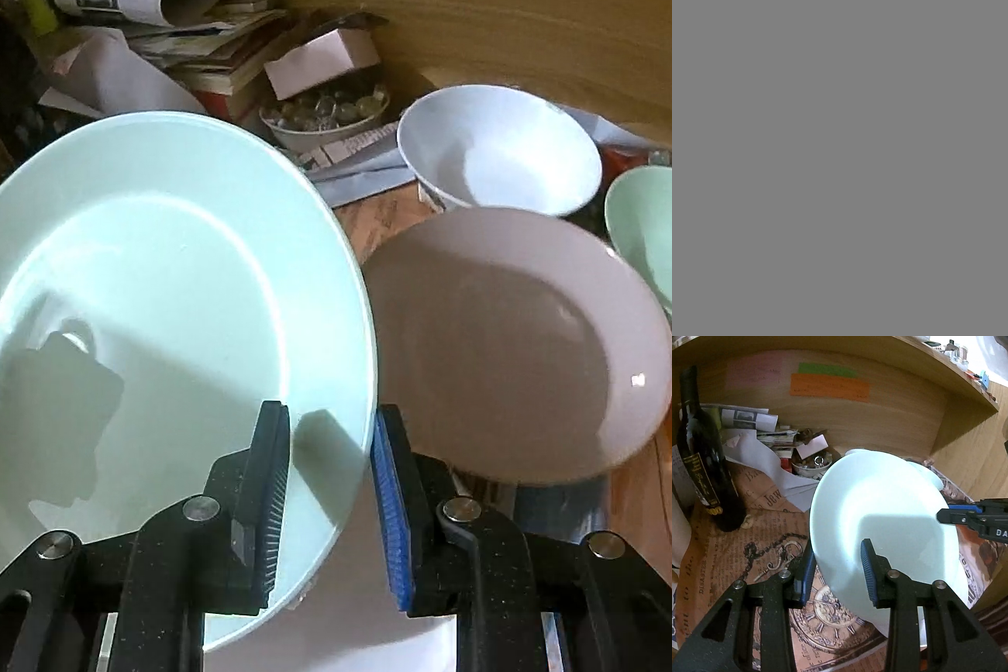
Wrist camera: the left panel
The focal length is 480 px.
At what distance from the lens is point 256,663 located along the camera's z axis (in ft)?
0.56

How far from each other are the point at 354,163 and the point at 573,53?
0.653 feet

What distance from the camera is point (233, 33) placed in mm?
291

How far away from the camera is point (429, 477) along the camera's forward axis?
0.302ft

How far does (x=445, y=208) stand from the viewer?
0.28 m

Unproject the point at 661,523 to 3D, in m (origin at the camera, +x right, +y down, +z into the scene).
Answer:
(0.159, 0.095, 0.182)

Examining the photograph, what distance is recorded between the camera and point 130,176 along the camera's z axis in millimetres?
152

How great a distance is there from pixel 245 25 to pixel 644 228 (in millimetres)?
324

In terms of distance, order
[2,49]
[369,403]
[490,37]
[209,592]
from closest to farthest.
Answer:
[209,592] < [369,403] < [2,49] < [490,37]

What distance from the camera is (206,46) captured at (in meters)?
0.28

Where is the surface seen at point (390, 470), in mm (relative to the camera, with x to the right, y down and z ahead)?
(11, 27, 94)

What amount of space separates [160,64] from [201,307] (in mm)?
260

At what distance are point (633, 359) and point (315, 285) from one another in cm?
17.0

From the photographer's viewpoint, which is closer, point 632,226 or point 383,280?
point 383,280

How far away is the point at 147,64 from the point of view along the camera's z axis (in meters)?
0.29

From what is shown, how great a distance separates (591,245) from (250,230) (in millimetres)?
186

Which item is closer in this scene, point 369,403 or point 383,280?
point 369,403

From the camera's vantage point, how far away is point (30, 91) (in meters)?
0.26

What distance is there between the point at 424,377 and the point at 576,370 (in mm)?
83

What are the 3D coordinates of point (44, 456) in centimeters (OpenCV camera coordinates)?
(-10.6, 4.6, 14.8)

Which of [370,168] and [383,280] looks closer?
[383,280]

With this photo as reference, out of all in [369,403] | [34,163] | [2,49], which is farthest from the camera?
[2,49]

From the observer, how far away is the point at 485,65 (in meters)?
0.33
